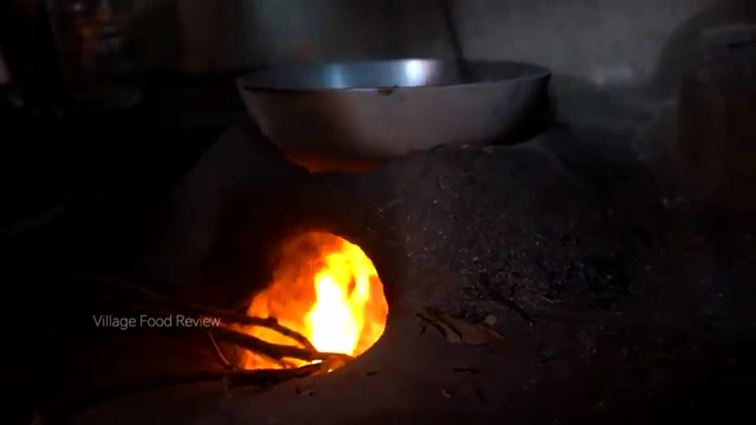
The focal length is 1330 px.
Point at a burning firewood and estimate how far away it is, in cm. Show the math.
Position in the image: (228, 323)
Opposite edges: (92, 278), (339, 362)
Apparent span = sqrt((339 - 92)^2 + (362 - 278)^2) = 261 px
Real span: about 30.7 cm
Depth = focal length * real span / apparent span = 1330 * 30.7 / 261 = 156.4 cm
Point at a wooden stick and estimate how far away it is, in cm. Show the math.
Position in the image: (208, 310)
Opposite edges: (91, 276), (313, 346)
Apparent span = sqrt((313 - 91)^2 + (346 - 276)^2) = 233 px
Real span: about 27.7 cm
Depth = focal length * real span / apparent span = 1330 * 27.7 / 233 = 158.1 cm
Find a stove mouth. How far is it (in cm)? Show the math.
Position in the image: (318, 304)
Opposite edges: (244, 369), (367, 255)
Apparent span = sqrt((367 - 244)^2 + (369 - 255)^2) = 168 px
Real span: about 22.1 cm
Depth = focal length * real span / apparent span = 1330 * 22.1 / 168 = 175.0 cm
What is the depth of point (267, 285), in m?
1.762
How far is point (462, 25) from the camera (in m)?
1.958
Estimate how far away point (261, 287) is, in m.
1.753
